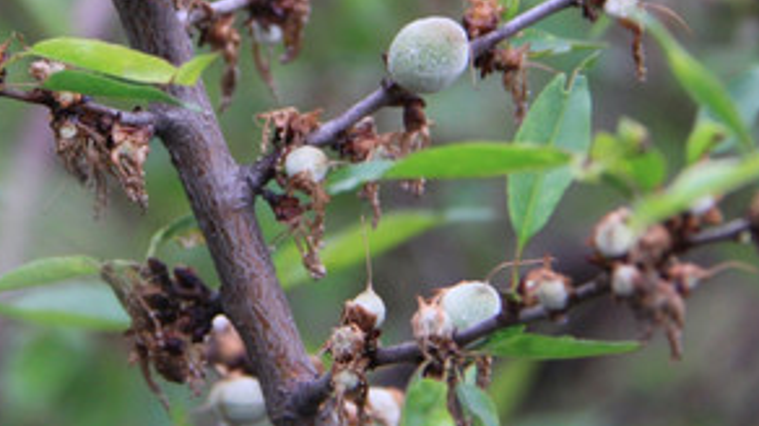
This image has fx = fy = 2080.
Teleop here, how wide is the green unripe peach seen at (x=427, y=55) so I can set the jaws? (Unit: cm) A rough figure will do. 1 cm
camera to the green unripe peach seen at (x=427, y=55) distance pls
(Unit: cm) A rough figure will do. 31 cm
